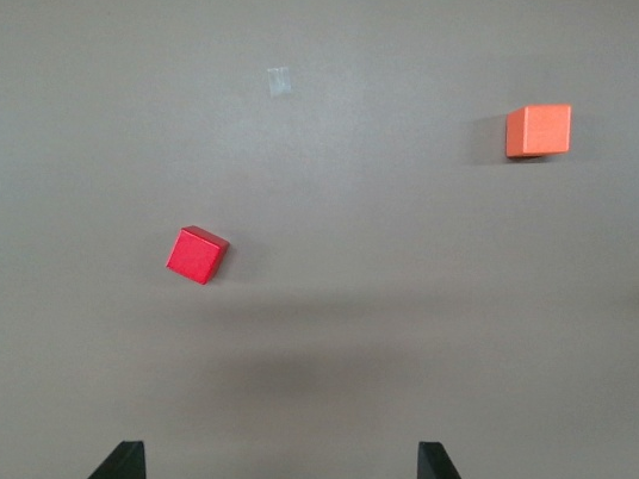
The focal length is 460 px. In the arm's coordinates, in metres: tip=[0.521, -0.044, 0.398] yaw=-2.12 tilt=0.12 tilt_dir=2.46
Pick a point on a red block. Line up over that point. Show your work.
Red block: pixel (198, 252)
Where the gripper would land: (309, 260)
Error right in the image ≈ -0.122 m
Error up in the image ≈ 0.019 m
Image right, in the arm's axes = (cos(yaw), sin(yaw)) = (cos(-2.12), sin(-2.12)) = (-0.522, -0.853)
Image up, in the arm's axes = (-sin(yaw), cos(yaw)) = (0.853, -0.522)
Move = error right × image right + error up × image up = -0.122 × (-0.522, -0.853) + 0.019 × (0.853, -0.522) = (0.080, 0.094) m
New position = tip + move = (0.521, -0.044) + (0.080, 0.094) = (0.601, 0.050) m
Length of the move = √(0.080² + 0.094²) = 0.123 m
Lined up before the move (within 0.02 m)? 0.123 ≥ 0.02, so no
